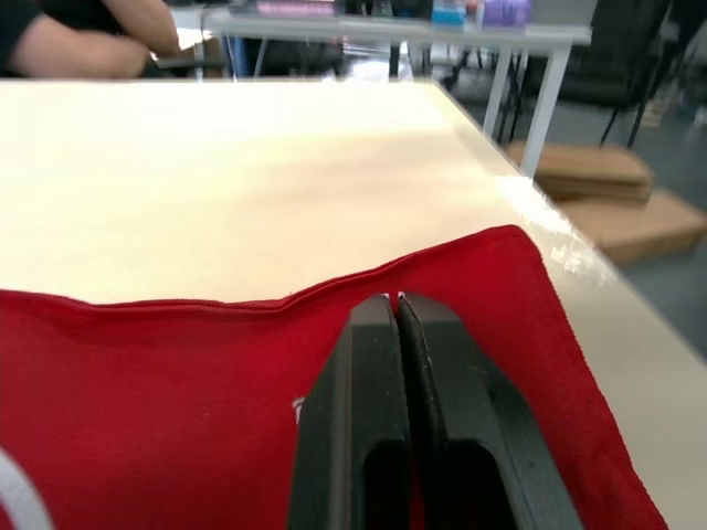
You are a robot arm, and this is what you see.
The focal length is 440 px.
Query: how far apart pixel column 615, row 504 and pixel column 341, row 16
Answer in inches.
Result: roughly 48.8 in
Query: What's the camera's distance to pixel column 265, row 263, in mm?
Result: Somewhere near 221 mm.
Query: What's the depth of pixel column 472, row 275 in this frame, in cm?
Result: It's 10.9 cm away.
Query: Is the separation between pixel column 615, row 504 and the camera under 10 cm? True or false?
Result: true
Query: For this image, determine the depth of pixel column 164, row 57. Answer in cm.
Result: Somewhere near 88.7 cm.
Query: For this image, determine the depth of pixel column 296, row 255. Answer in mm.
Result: Maybe 227 mm.
